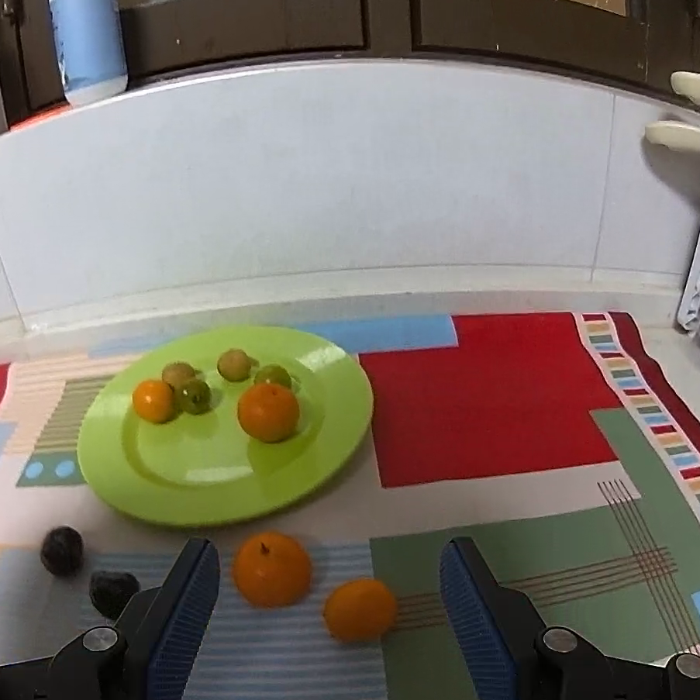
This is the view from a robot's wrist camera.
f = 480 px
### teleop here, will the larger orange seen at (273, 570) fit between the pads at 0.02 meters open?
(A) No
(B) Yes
(A) No

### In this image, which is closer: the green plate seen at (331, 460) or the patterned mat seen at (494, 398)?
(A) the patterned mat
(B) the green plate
(B) the green plate

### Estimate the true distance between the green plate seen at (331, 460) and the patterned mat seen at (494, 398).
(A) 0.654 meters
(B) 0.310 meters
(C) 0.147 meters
(C) 0.147 meters

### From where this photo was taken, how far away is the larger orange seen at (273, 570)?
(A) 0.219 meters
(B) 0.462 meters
(A) 0.219 meters

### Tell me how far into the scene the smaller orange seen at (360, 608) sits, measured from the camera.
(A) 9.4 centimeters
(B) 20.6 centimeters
(B) 20.6 centimeters

